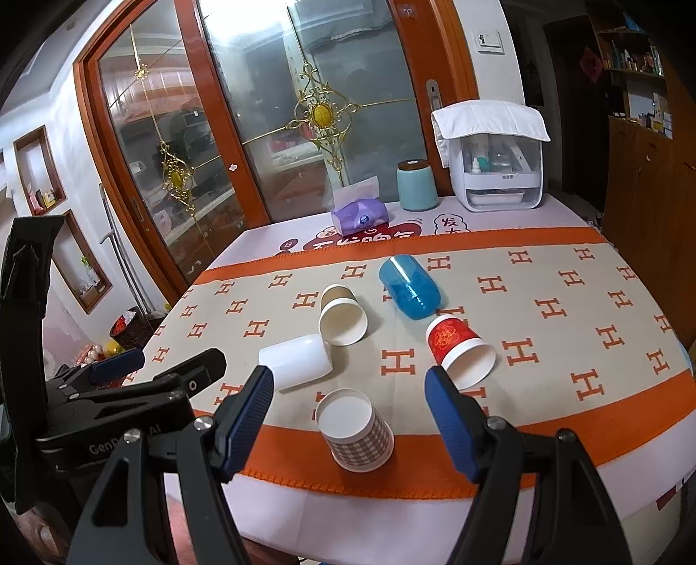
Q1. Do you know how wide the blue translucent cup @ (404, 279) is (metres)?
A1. Probably around 0.066 m.

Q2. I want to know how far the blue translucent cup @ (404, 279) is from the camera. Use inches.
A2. Maybe 15.8 in.

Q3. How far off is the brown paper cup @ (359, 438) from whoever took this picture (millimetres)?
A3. I'd estimate 209 mm.

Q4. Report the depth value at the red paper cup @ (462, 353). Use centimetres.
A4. Around 25.8 cm.

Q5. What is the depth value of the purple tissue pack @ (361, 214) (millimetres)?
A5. Somewhere near 665 mm.

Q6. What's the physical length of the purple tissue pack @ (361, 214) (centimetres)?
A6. My estimate is 14.4 cm.

